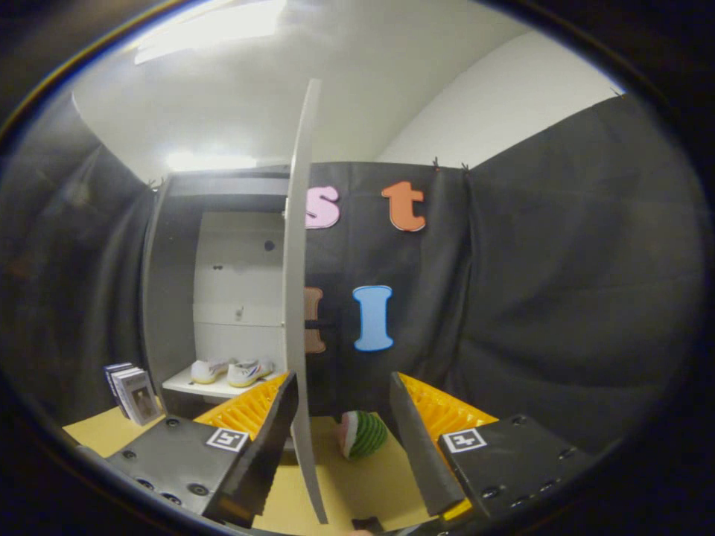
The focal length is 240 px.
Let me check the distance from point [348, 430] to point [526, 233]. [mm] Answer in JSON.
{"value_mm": 891}
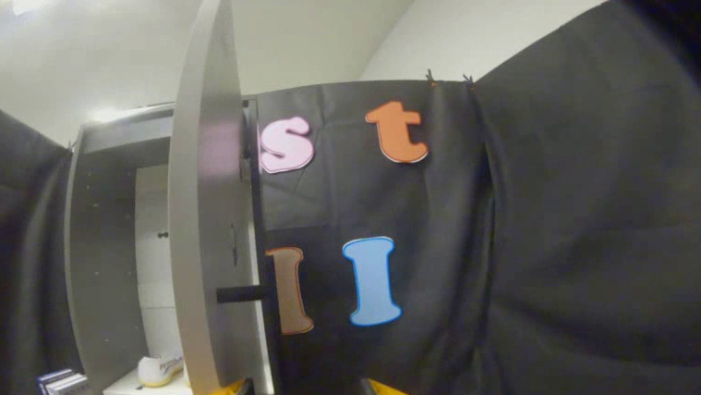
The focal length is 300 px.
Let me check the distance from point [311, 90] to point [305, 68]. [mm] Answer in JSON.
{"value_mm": 1452}
